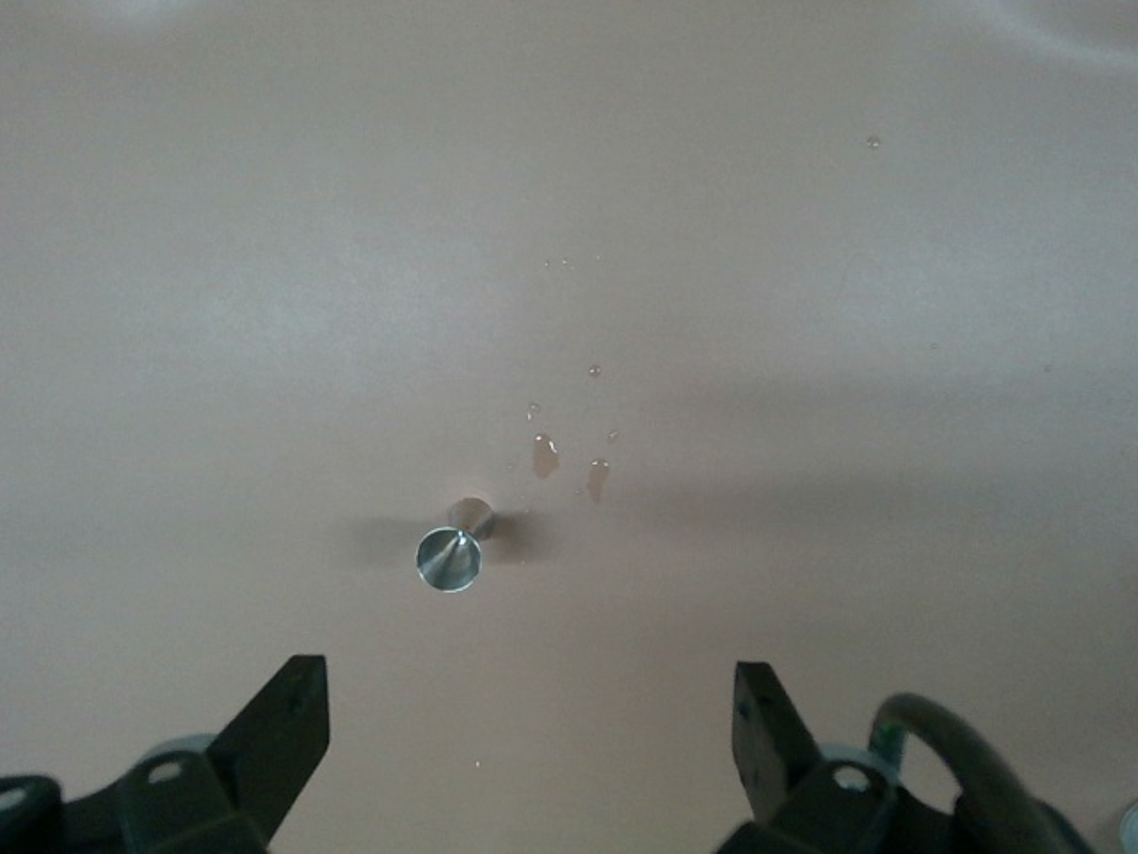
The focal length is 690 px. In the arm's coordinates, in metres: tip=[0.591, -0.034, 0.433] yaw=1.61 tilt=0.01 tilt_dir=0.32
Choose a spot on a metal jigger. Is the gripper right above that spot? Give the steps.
Metal jigger: pixel (452, 552)
Going straight down, the gripper lands at: (562, 458)
Offset right in the image: about -0.081 m
Offset up in the image: about -0.054 m
Image right, in the arm's axes = (cos(yaw), sin(yaw)) = (cos(1.61), sin(1.61)) = (-0.039, 0.999)
Image up, in the arm's axes = (-sin(yaw), cos(yaw)) = (-0.999, -0.039)
Move = offset right * image right + offset up * image up = -0.081 * (-0.039, 0.999) + (-0.054) * (-0.999, -0.039) = (0.057, -0.079) m
Target = tip + move = (0.591, -0.034) + (0.057, -0.079) = (0.648, -0.113) m
Length of the move = sqrt(0.057^2 + (-0.079)^2) = 0.097 m
Lined up (within 0.02 m)? 0.097 >= 0.02, so no
